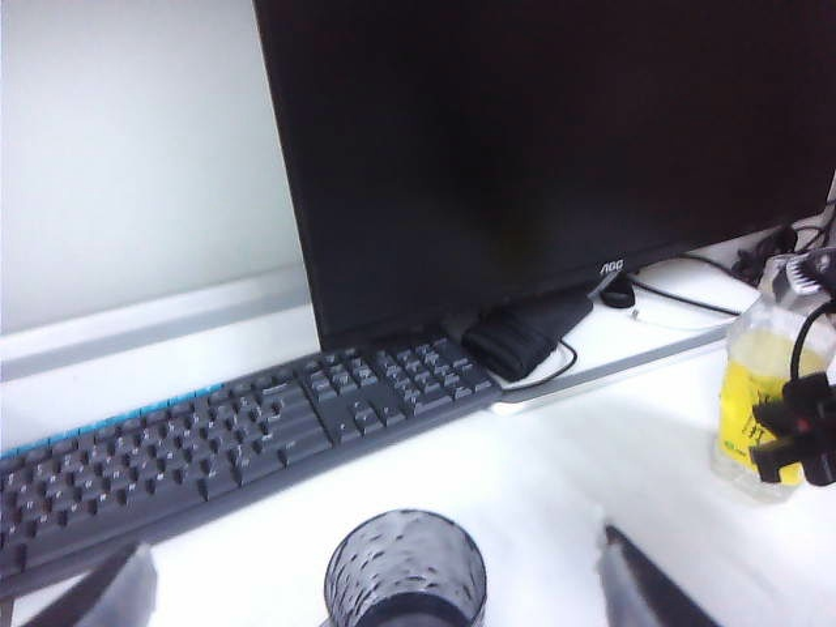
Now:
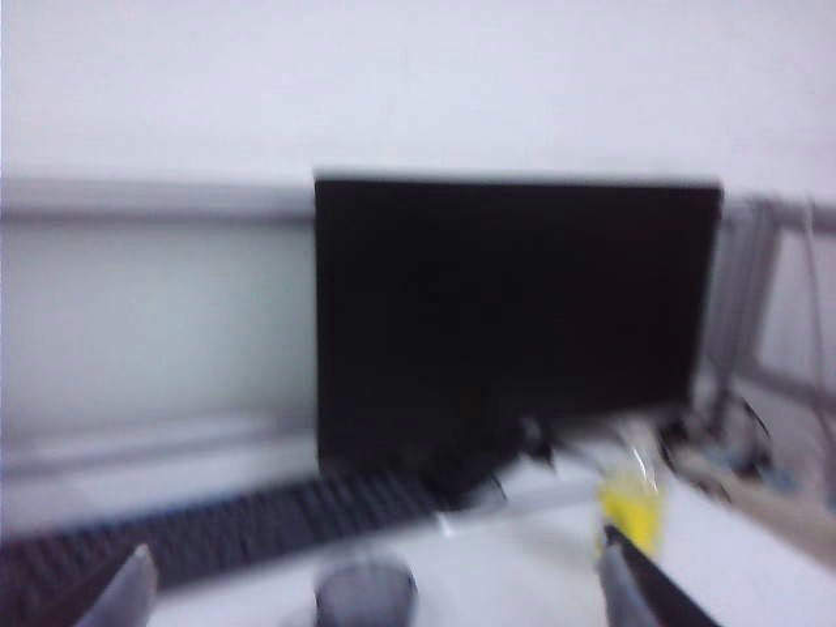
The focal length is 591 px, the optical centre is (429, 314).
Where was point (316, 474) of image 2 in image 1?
[321, 353]
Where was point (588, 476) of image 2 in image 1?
[688, 323]
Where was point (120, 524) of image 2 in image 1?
[72, 445]
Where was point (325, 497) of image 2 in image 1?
[338, 381]
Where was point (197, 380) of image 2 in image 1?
[134, 243]
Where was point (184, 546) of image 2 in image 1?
[153, 471]
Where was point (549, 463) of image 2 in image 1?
[634, 311]
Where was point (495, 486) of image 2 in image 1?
[563, 348]
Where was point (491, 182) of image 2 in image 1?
out of view
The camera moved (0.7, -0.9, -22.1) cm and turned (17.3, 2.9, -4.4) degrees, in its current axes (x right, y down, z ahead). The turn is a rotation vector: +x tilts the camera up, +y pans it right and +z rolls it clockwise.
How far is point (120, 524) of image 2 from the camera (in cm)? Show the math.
Match in image 1: (72, 445)
Lens distortion: small
With the camera's turn undone = (72, 445) rotated by (-17.3, -2.9, 4.4) degrees = (-35, 626)
Disparity in x = -35 - 120 = -155 px
Pixels from centre = -35 - 429 = -464 px
Depth = (focal length · move right - pixels from centre · move ahead) / disparity = (591 · 0.7 - (-464) · (-22.1)) / (-155) = (413.7 - 10254.4) / (-155) = -9840.7 / (-155) = 63.5 cm
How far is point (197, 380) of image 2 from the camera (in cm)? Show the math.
Match in image 1: (134, 243)
Lens distortion: small
With the camera's turn undone = (134, 243) rotated by (-17.3, -2.9, 4.4) degrees = (94, 399)
Disparity in x = 94 - 197 = -103 px
Pixels from centre = 94 - 429 = -335 px
Depth = (focal length · move right - pixels from centre · move ahead) / disparity = (591 · 0.7 - (-335) · (-22.1)) / (-103) = (413.7 - 7403.5) / (-103) = -6989.8 / (-103) = 67.9 cm
